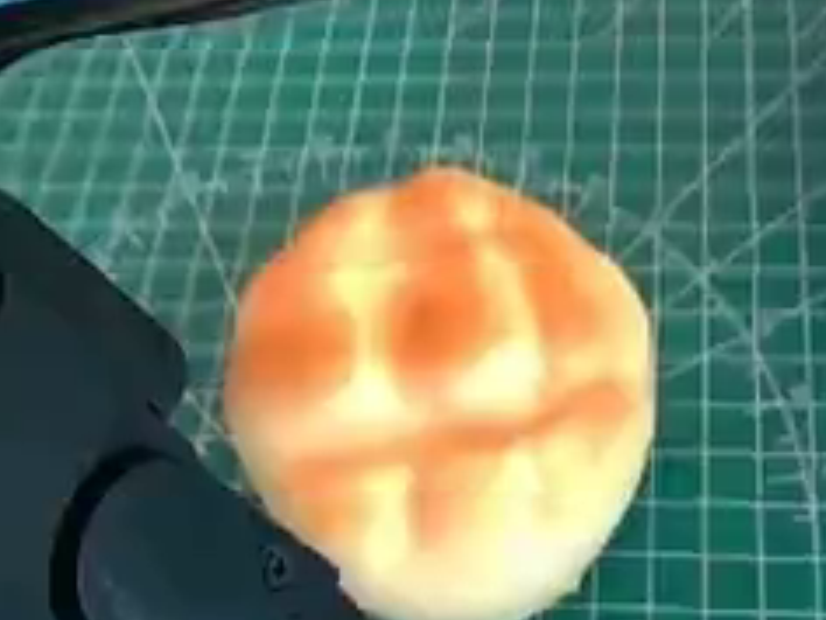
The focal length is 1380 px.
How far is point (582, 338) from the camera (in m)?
0.224
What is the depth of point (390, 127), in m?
0.302
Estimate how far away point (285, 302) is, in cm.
23.2
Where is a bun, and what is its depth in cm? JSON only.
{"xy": [446, 394], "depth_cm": 21.6}
